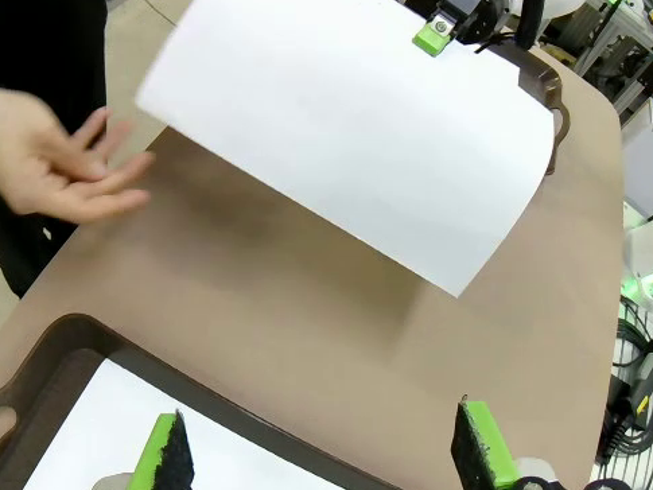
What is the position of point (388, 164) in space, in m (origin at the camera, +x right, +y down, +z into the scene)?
(0.045, -0.058, 0.348)

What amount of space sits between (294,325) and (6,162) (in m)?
0.283

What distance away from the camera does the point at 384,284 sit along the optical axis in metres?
0.484

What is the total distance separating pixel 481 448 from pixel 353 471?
0.935 ft

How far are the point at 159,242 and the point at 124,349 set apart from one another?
0.376 feet

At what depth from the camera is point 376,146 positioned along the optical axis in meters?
0.344

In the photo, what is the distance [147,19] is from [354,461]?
2000 millimetres

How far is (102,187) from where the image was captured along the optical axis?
35.3cm

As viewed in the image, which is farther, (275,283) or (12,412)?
(275,283)

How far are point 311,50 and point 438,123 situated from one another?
10.4 cm

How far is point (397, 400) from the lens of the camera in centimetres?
43.2

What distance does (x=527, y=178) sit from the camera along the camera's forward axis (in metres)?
0.345

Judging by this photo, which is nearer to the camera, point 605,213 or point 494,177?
point 494,177

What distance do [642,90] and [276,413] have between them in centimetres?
248.1

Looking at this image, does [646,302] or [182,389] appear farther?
[646,302]

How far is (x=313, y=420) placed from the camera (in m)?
0.401

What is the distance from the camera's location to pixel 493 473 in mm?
102

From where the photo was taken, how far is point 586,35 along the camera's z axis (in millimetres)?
2231

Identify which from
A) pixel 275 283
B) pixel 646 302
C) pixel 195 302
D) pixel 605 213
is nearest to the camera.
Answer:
pixel 195 302

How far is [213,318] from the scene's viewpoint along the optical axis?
0.418 m

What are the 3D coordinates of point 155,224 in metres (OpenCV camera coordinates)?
(-0.162, -0.021, 0.443)

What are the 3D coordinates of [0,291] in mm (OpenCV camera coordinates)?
(-920, 125, 1158)

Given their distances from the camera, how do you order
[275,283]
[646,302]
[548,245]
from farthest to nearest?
[646,302] → [548,245] → [275,283]
